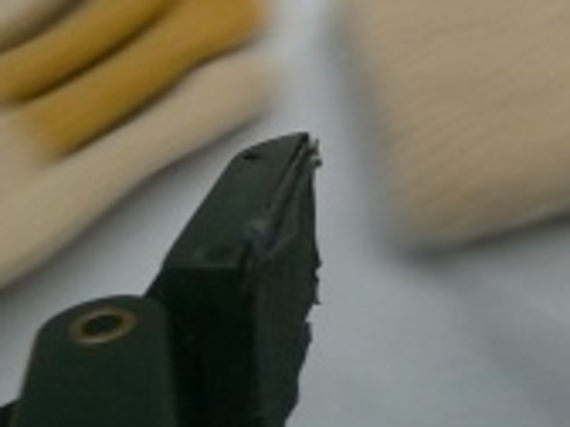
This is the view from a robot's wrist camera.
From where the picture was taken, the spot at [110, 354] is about 68 millimeters away.
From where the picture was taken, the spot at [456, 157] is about 134 millimeters away.
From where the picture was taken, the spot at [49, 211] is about 161 millimeters away.
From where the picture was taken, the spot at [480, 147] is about 133 millimeters away.
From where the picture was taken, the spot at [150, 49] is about 171 millimeters away.
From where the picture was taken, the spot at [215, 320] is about 74 millimeters away.
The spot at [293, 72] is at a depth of 177 millimeters.
